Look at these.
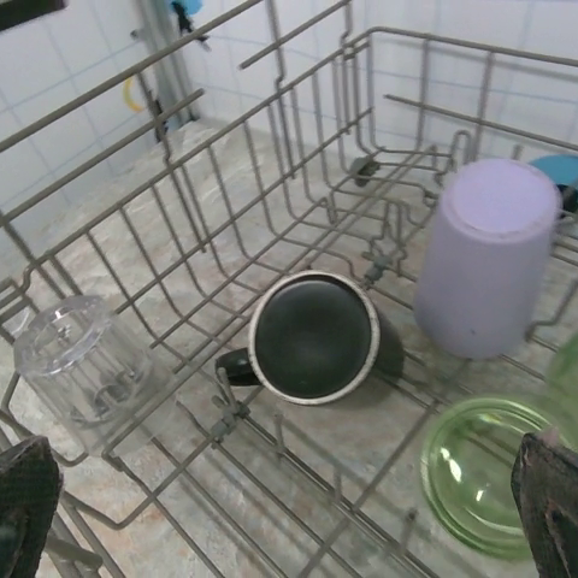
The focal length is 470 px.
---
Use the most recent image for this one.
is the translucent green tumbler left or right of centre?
right
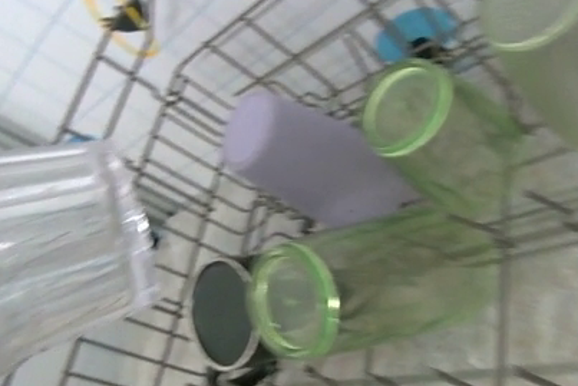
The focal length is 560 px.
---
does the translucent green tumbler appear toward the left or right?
right
